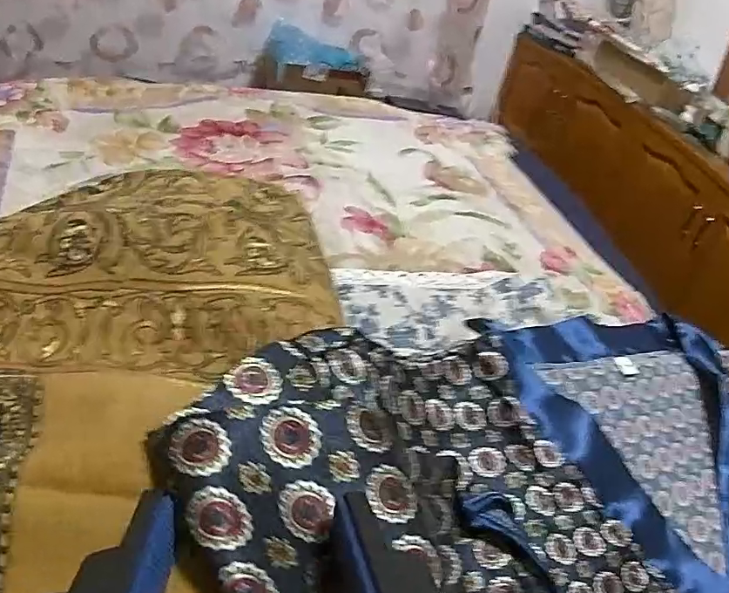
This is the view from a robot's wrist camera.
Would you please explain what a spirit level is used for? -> A spirit level is used to check whether a surface is perfectly horizontal or vertical.
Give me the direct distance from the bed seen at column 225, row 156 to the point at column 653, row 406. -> Somewhere around 85.8 cm.
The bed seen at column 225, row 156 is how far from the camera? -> 96.0 cm.
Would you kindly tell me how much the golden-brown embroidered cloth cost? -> I'm afraid I can't tell its price from a photo.
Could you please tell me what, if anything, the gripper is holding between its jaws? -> The jaws look open and don't appear to be gripping anything, though they are right over or against the dark patterned fabric.
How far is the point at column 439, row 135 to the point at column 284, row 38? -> I'd say 79.6 cm.
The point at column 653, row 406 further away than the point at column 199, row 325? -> yes
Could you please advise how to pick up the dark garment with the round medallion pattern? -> Grip a fold of the cloth gently and lift it slowly so the fabric doesn't snag or pull.
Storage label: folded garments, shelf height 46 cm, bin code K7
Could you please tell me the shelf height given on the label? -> 46 cm
